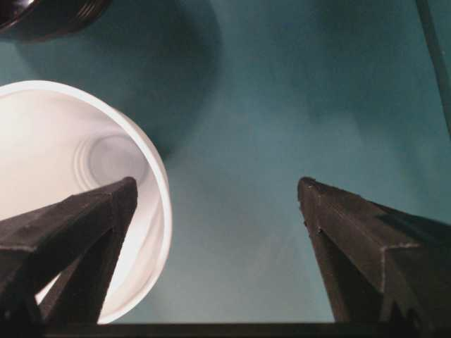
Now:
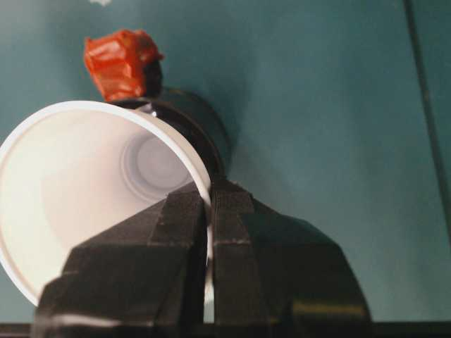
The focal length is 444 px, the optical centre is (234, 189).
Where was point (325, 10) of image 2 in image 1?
out of view
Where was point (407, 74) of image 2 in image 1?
out of view
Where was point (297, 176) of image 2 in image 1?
out of view
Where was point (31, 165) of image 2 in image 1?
out of view
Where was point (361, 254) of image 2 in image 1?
[319, 86]
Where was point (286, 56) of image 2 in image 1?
out of view
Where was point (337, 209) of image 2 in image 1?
[278, 21]
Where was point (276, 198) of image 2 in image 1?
[195, 14]
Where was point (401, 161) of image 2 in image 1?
out of view
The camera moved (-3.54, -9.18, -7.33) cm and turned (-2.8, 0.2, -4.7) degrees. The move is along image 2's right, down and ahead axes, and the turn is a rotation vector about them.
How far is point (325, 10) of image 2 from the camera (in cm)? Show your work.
Match in image 1: out of view, so can't triangulate
Depth ≈ 22.8 cm
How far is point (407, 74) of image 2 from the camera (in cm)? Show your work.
Match in image 1: out of view, so can't triangulate
Depth ≈ 23.5 cm
